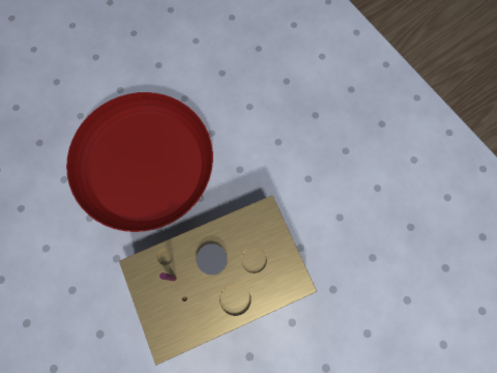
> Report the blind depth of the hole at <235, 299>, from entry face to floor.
About 0.8 centimetres.
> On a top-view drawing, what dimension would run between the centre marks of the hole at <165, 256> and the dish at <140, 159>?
About 10.5 centimetres.
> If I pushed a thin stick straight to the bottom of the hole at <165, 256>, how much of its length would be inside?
About 0.5 centimetres.
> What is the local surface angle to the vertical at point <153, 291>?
About 90 degrees.
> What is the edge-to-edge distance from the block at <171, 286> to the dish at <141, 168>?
About 1.9 centimetres.
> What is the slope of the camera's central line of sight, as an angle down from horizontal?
About 76 degrees.
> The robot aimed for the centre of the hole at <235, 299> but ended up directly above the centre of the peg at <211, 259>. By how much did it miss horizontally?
About 3.8 centimetres.
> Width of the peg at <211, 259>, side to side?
About 2.6 centimetres.
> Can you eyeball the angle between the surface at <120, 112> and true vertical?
About 38 degrees.
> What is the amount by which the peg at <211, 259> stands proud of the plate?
About 1.1 centimetres.
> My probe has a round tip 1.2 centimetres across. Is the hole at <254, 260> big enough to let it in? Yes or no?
Yes.
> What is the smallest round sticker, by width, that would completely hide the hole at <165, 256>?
About 1.4 centimetres.
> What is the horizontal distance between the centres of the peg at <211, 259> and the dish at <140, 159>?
About 12.8 centimetres.
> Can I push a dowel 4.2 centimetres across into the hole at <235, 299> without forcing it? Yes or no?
No.
